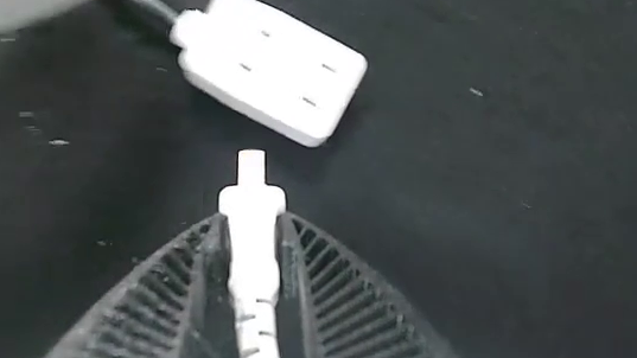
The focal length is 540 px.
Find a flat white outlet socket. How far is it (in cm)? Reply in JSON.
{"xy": [271, 65], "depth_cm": 15.5}
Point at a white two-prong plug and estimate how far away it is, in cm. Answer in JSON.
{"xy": [250, 240], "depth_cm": 12.6}
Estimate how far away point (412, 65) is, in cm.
17.7
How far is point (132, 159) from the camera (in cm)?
17.1
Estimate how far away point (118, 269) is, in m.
0.17
